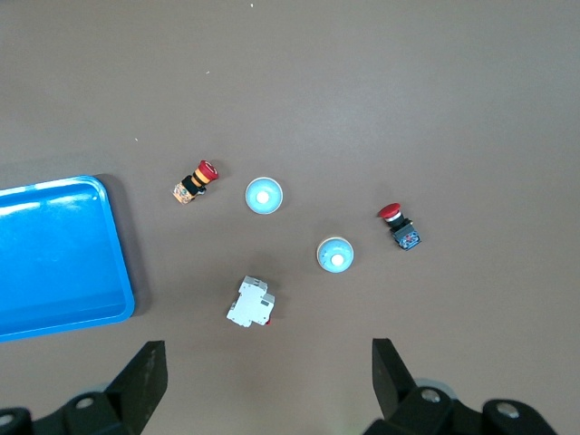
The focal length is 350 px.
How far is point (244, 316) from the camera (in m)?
0.607
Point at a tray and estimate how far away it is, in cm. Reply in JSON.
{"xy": [63, 271], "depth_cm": 63.3}
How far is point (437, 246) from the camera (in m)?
0.620
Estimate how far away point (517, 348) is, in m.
0.647
